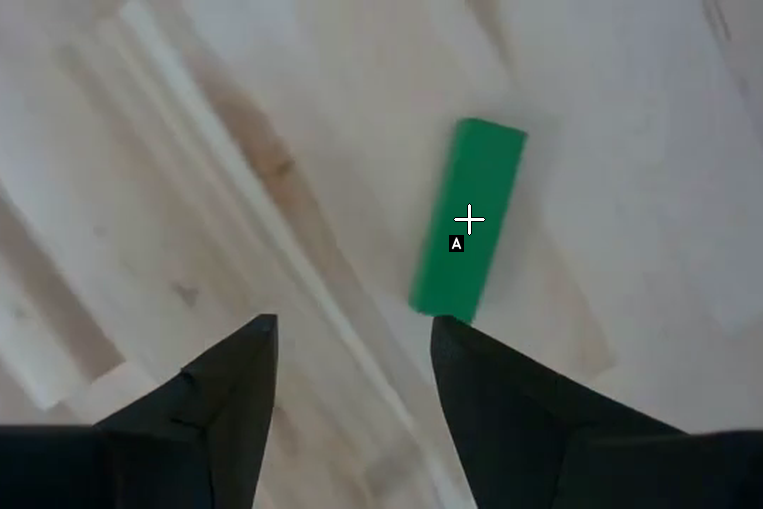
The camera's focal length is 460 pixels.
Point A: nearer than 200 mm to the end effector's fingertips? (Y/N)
Y
